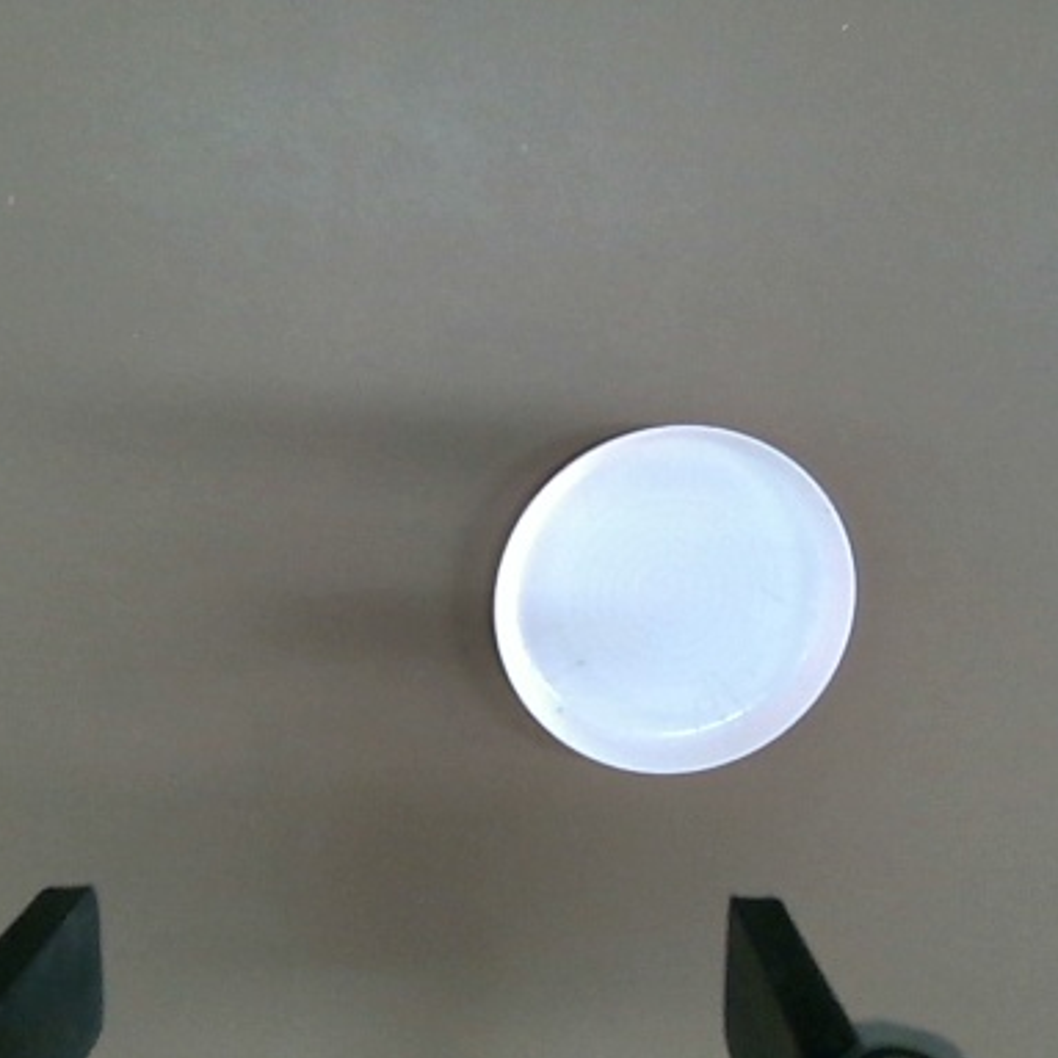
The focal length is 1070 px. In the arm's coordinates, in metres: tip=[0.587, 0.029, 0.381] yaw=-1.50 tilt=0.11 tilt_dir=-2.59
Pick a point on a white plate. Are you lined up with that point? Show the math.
White plate: pixel (672, 603)
Spot straight below the gripper: (425, 491)
Offset right in the image ~ 0.127 m
Offset up in the image ~ -0.061 m
Image right, in the arm's axes = (cos(yaw), sin(yaw)) = (cos(-1.50), sin(-1.50)) = (0.071, -0.997)
Image up, in the arm's axes = (-sin(yaw), cos(yaw)) = (0.997, 0.071)
Move = offset right * image right + offset up * image up = 0.127 * (0.071, -0.997) + (-0.061) * (0.997, 0.071) = (-0.052, -0.131) m
Target = tip + move = (0.587, 0.029) + (-0.052, -0.131) = (0.535, -0.102) m
Length of the move = sqrt((-0.052)**2 + (-0.131)**2) = 0.141 m
Lined up (within 0.02 m)? 0.141 >= 0.02, so no
